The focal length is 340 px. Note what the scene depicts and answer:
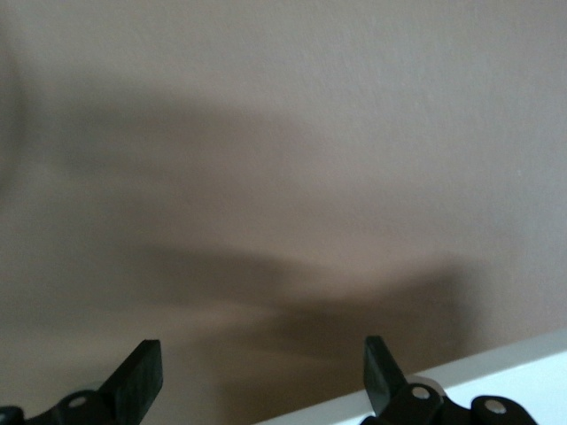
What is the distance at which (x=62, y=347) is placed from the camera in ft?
0.669

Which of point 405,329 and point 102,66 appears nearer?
point 102,66

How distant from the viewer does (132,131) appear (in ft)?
0.548

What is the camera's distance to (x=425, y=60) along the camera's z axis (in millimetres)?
167

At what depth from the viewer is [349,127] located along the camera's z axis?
0.573 feet

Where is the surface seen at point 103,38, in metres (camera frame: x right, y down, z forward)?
(-0.082, -0.080, 0.153)

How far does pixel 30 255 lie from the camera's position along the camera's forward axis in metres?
0.184

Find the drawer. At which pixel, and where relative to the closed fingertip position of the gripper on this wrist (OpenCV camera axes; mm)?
[504, 370], offset (95, -3, -33)

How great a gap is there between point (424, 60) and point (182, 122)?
0.403 feet

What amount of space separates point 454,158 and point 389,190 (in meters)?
0.038

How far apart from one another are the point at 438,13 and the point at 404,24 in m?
0.017

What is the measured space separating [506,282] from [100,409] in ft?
0.733

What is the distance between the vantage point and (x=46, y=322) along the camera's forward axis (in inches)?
7.78

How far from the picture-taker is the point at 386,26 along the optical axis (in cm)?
16.1

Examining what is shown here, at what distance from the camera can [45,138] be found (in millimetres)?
165

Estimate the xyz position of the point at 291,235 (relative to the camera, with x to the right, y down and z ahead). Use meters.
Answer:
(0.003, 0.010, 0.192)

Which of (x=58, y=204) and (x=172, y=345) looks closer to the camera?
(x=58, y=204)

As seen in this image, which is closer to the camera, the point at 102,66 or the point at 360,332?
the point at 102,66
